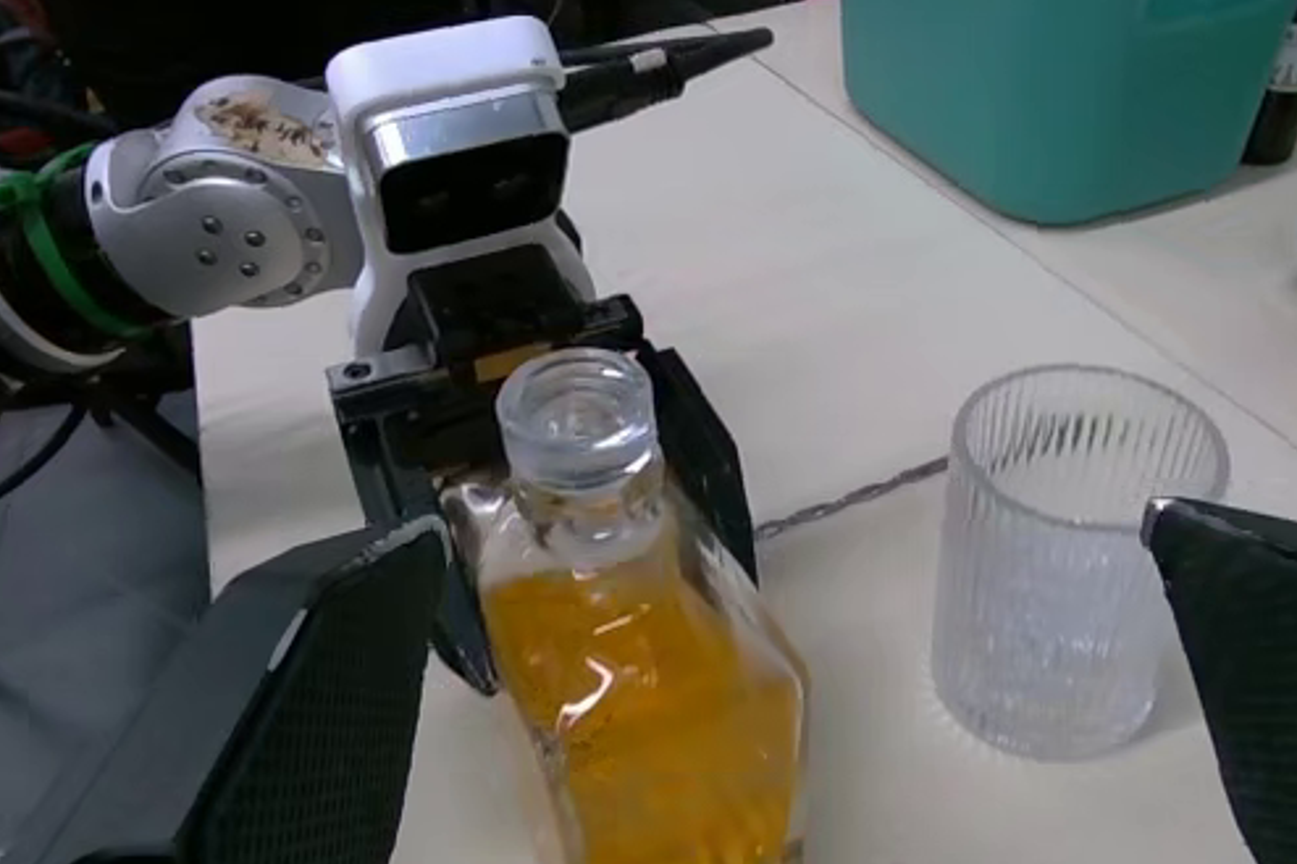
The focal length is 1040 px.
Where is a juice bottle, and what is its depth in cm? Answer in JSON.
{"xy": [652, 676], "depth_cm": 18.3}
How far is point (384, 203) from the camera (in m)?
0.213
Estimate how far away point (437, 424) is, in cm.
23.6
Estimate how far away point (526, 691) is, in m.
0.184
